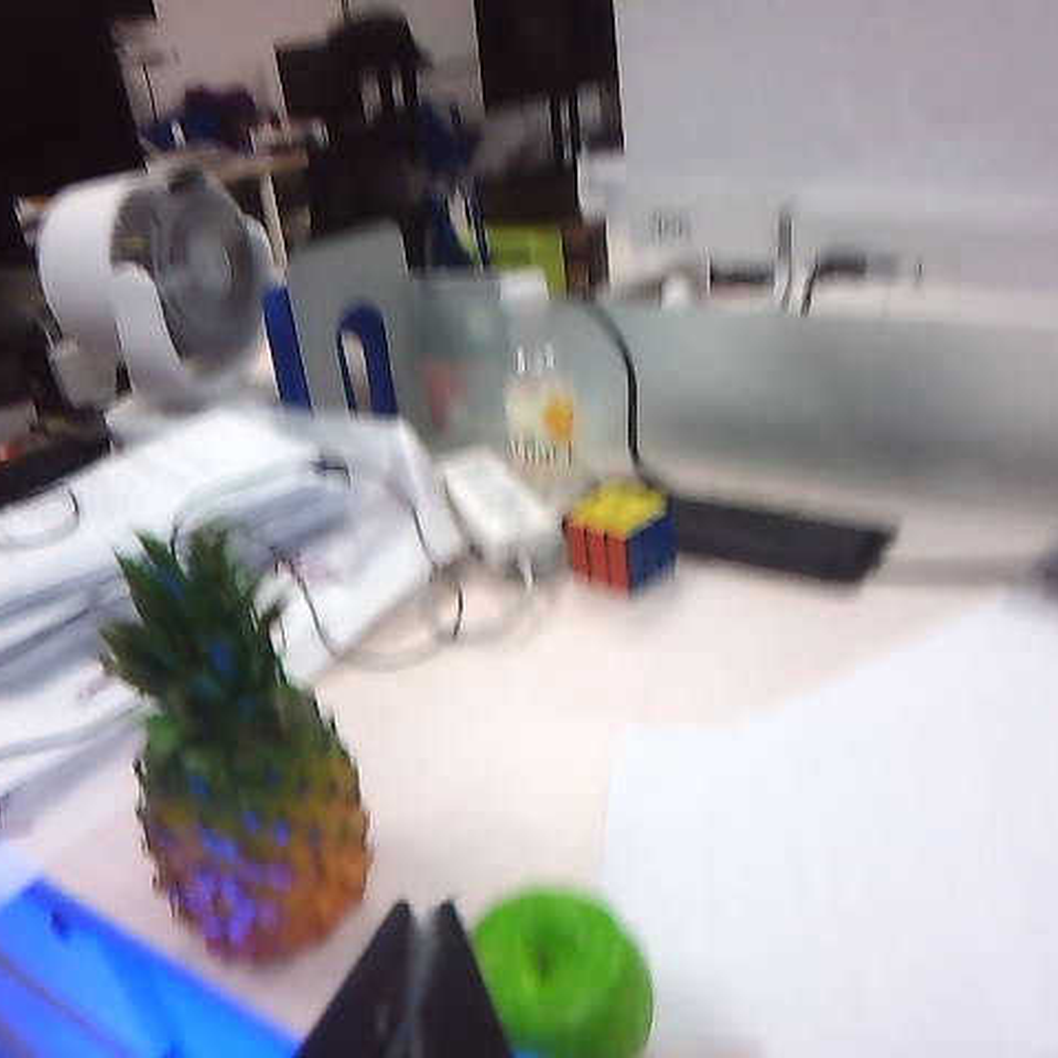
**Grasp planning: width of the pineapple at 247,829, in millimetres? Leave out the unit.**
87

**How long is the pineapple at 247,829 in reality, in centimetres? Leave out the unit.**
20.7

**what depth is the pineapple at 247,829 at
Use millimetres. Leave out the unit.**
440

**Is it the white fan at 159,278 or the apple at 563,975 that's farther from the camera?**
white fan

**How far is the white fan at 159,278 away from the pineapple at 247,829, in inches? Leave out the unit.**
28.1

